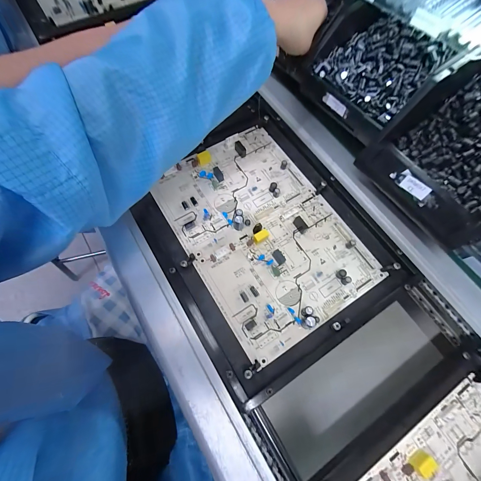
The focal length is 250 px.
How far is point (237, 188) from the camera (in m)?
0.347
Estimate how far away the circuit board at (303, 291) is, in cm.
31.3
